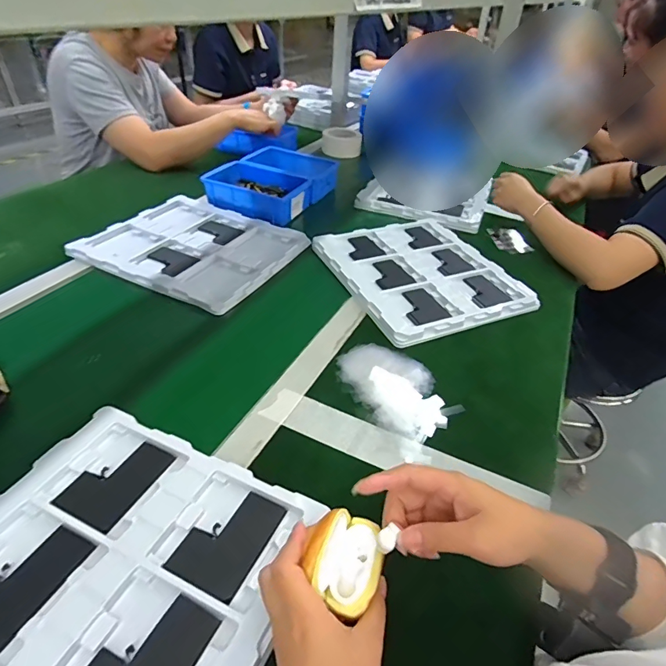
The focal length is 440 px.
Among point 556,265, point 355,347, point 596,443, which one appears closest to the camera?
point 355,347

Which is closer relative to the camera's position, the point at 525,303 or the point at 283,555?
the point at 283,555

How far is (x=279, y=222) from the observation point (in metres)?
0.917

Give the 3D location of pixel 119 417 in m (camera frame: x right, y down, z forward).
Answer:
(-0.228, 0.091, 0.484)

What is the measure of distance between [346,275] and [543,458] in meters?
0.410

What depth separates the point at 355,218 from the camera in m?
1.025

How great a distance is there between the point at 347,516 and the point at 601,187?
46.32 inches

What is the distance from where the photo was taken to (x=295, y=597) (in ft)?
0.978

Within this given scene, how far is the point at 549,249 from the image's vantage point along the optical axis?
859mm

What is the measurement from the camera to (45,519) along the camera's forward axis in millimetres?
400

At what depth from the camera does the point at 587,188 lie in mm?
1167

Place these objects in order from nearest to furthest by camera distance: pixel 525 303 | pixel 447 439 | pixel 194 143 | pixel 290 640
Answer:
pixel 290 640 → pixel 447 439 → pixel 525 303 → pixel 194 143

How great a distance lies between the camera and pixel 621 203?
98.5 centimetres

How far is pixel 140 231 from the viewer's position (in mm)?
841

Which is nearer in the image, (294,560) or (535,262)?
(294,560)

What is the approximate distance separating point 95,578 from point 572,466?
126.9 cm

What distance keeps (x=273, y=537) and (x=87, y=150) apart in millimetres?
1136

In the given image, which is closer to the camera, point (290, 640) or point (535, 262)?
point (290, 640)

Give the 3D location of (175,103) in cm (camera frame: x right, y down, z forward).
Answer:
(-45.8, -67.0, 131.6)

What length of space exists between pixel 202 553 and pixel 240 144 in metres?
1.071

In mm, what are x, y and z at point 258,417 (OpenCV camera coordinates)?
(-87, 101, 522)

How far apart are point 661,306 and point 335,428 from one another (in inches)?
31.45

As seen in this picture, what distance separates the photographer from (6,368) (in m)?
0.560
